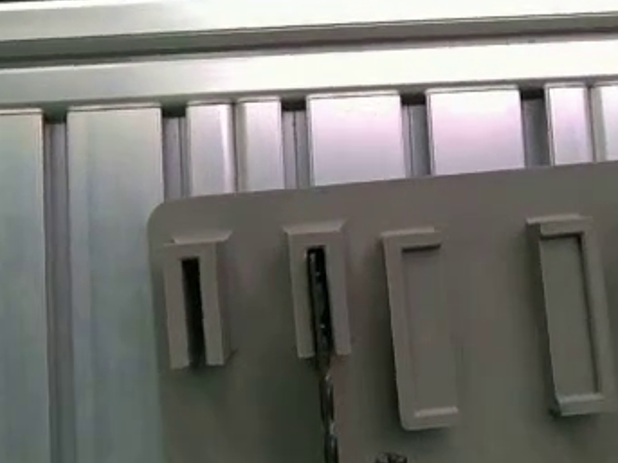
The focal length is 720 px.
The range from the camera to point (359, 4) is 231 millimetres.
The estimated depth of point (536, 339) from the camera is 227 millimetres.
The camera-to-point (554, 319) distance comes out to 219 millimetres.
